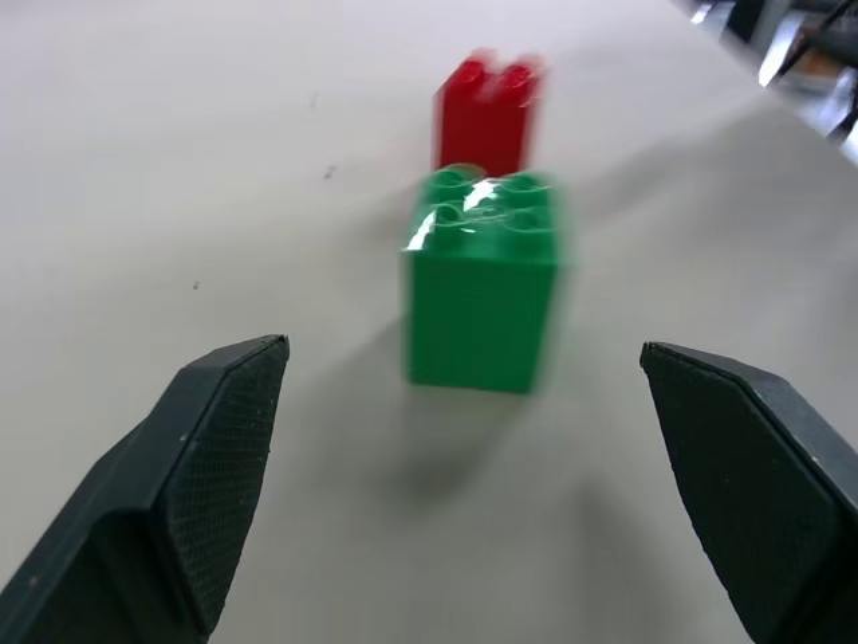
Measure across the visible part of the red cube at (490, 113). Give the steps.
True size ≈ 3.3 cm
Edges: (435, 105), (531, 119)
Size in pixels = √((531 − 435)² + (119 − 105)²) = 97 px
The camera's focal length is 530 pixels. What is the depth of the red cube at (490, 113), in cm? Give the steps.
Depth = focal length × true size ÷ size in pixels = 530 × 3.3 ÷ 97 = 18.0 cm
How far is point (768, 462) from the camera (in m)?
0.066
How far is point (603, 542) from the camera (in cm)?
9.5
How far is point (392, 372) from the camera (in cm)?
13.1
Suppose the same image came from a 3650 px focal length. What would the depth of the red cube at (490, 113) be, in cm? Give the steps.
Depth = focal length × true size ÷ size in pixels = 3650 × 3.3 ÷ 97 = 124.2 cm
